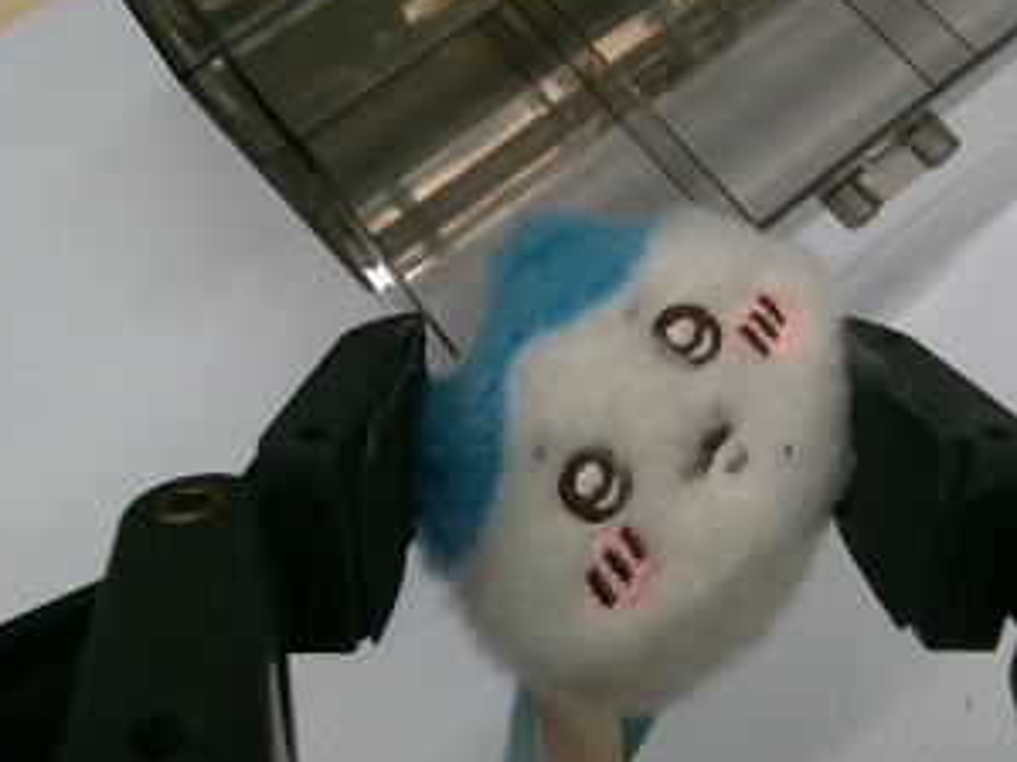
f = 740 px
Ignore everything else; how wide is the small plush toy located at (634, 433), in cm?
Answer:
approximately 4.8 centimeters
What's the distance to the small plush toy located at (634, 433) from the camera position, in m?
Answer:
approximately 0.074 meters
